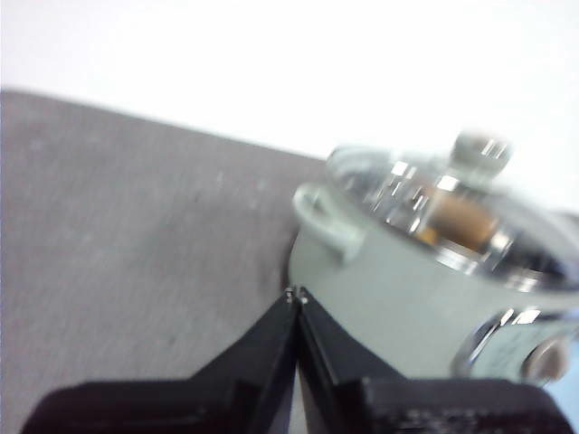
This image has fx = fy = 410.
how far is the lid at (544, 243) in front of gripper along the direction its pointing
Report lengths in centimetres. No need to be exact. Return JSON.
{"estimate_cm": 25}
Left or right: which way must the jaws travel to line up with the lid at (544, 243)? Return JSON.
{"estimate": "right"}
